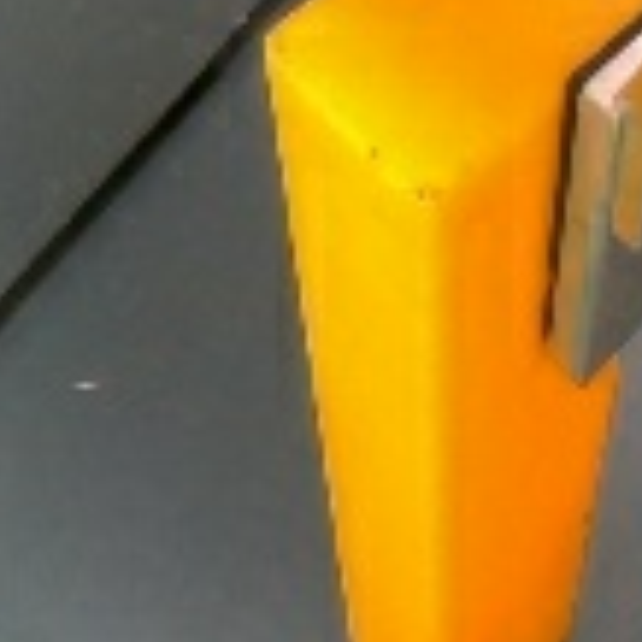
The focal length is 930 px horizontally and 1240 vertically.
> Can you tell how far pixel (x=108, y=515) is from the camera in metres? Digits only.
0.267
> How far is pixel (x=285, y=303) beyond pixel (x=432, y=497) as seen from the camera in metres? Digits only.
0.150
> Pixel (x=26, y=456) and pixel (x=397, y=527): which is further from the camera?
pixel (x=26, y=456)
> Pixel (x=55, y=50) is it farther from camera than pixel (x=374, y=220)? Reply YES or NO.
YES
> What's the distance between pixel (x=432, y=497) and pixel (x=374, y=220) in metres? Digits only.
0.043
